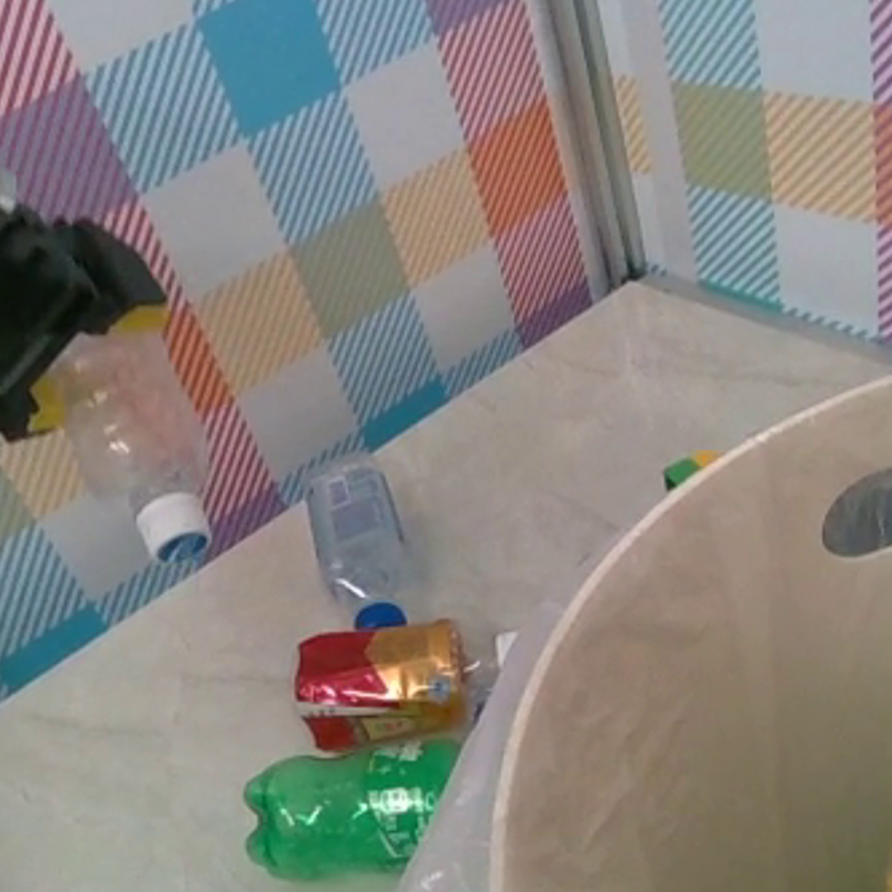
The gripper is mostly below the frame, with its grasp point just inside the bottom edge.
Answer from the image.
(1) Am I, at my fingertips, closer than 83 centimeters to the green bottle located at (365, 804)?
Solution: yes
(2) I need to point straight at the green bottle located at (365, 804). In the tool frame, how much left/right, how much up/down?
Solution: 0.4 centimeters to the right, then 30.5 centimeters down
